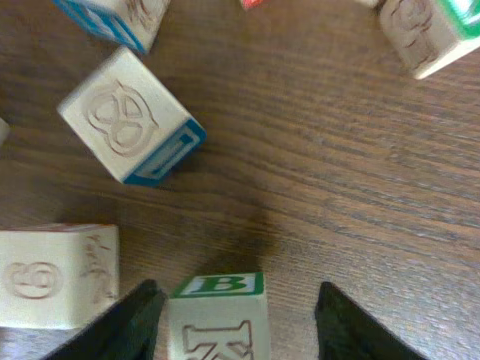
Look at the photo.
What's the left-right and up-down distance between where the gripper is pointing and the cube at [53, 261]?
2.2 inches to the left, 0.2 inches up
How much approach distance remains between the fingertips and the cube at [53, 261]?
approximately 0.3 inches
